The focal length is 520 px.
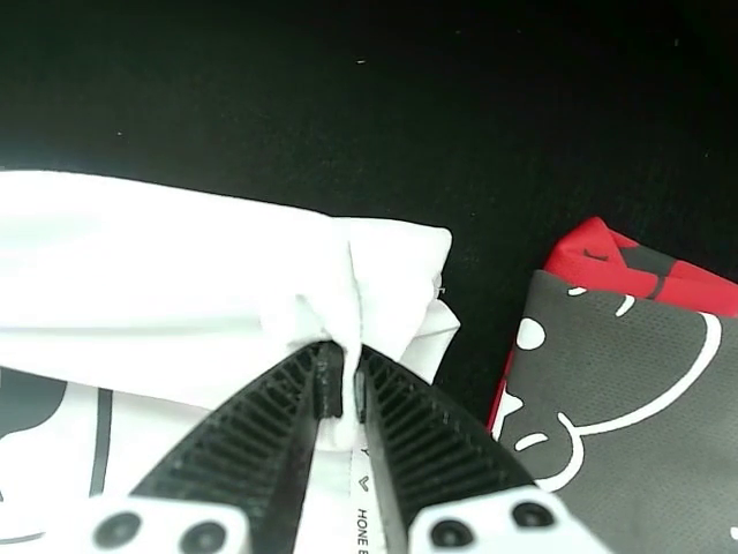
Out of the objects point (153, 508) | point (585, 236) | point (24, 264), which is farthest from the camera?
point (585, 236)

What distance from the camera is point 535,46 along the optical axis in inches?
8.08

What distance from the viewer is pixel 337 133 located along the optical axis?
0.20m

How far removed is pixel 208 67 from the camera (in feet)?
0.66

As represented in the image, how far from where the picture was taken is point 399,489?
8.5 cm

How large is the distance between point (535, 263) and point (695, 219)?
0.07 m

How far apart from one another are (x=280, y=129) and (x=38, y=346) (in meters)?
0.11

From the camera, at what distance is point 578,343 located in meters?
0.17

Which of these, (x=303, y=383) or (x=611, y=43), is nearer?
(x=303, y=383)

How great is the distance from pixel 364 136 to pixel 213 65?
63 millimetres

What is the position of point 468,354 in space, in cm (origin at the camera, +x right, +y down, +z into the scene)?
(4.1, 3.3, 20.3)

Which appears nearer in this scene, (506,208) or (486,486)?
(486,486)

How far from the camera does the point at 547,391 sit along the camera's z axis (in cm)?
17.0

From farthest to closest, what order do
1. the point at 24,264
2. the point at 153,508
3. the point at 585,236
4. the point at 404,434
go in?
the point at 585,236 → the point at 24,264 → the point at 404,434 → the point at 153,508

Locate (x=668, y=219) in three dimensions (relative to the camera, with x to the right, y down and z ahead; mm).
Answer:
(119, -20, 207)

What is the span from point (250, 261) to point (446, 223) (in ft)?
0.28

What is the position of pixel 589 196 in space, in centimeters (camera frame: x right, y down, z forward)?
(8.8, -2.9, 20.6)

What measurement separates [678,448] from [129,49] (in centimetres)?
23.2

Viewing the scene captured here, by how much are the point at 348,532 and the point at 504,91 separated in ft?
0.58

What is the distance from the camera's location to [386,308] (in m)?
0.16

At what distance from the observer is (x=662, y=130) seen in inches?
8.16

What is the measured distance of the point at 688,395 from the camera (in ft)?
0.52

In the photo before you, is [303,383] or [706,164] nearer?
[303,383]
